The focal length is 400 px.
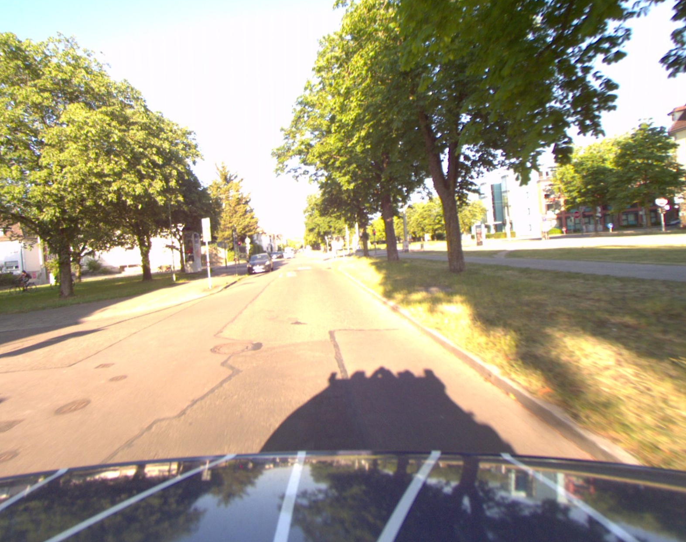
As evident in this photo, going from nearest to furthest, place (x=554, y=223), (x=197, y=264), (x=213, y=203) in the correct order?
(x=213, y=203) < (x=197, y=264) < (x=554, y=223)

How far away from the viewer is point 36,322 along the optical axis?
11.6 meters

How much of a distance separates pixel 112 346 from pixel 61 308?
897 cm

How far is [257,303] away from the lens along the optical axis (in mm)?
12192

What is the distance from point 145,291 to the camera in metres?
18.4

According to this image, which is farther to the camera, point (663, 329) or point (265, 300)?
point (265, 300)

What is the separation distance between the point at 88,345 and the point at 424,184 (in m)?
20.7

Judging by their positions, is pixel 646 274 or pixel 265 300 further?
pixel 265 300

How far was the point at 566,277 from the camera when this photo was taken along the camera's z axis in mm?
11389

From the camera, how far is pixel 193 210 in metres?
24.9

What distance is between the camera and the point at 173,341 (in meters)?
7.45

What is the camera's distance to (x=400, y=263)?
2276 centimetres

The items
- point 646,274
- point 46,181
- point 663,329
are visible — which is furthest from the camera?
point 46,181

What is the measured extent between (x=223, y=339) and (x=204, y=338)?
45 cm

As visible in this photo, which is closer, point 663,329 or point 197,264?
point 663,329

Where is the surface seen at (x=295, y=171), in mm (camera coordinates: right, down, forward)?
(-3486, -7004, 27420)

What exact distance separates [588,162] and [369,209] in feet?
82.3

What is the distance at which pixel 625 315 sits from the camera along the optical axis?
22.5 ft

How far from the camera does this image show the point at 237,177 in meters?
67.0

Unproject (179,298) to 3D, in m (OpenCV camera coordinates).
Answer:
(-6.76, 1.13, 15.67)

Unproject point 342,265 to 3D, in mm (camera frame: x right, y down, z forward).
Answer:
(-281, -406, 27207)

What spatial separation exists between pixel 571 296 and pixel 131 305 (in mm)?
13820

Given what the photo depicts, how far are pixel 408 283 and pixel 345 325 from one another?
5.79 m
